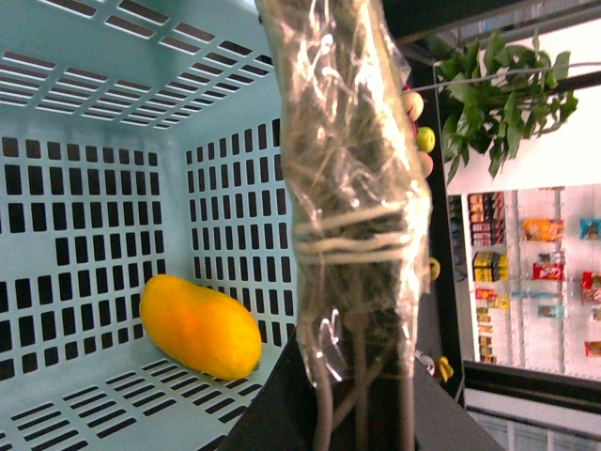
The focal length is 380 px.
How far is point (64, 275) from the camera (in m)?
0.30
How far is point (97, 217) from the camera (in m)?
0.32
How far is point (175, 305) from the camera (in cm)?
32.0
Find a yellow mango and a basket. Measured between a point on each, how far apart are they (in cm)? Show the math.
Yellow mango: at (200, 327), depth ≈ 30.5 cm
Basket: at (84, 189), depth ≈ 30.9 cm
Offset in the image plane ≈ 15.0 cm
Depth offset = 30.9 - 30.5 = 0.4 cm
Distance = sqrt(offset in the image plane^2 + depth offset^2) = sqrt(15.0^2 + 0.4^2) = 15.0 cm
